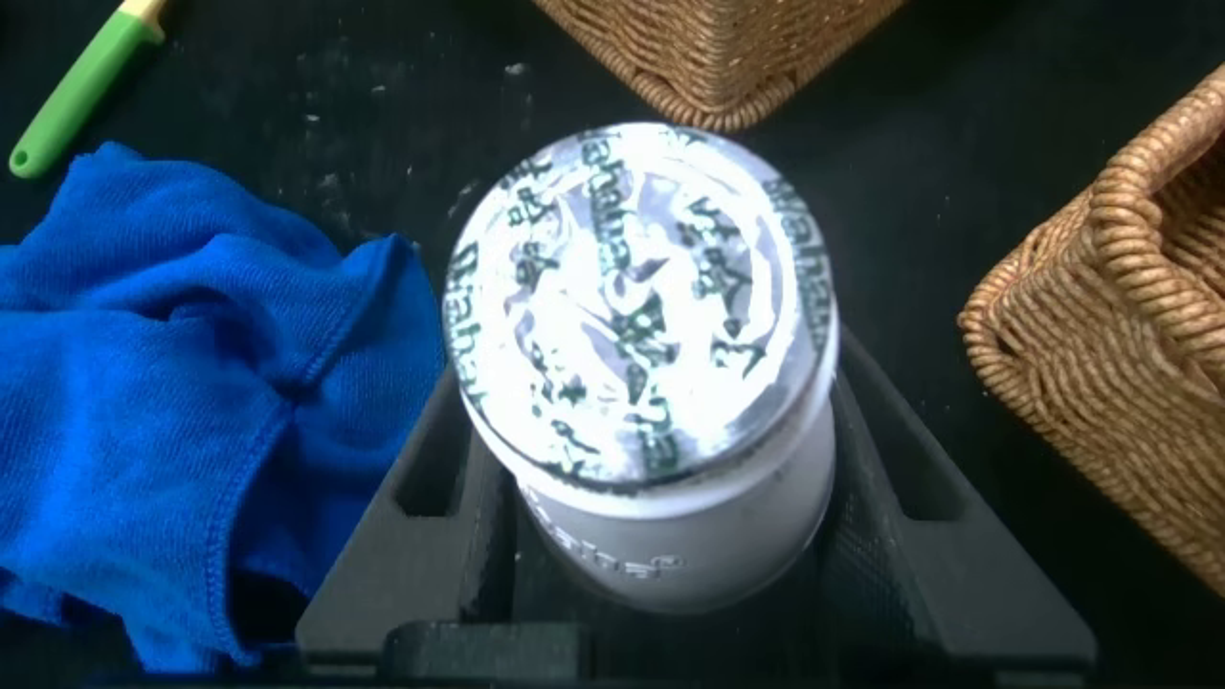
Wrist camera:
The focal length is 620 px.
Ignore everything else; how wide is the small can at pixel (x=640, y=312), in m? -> A gripper closing on the small can at pixel (x=640, y=312) needs an opening of about 0.040 m.
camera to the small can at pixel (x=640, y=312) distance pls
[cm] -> The small can at pixel (x=640, y=312) is at a depth of 6.4 cm.
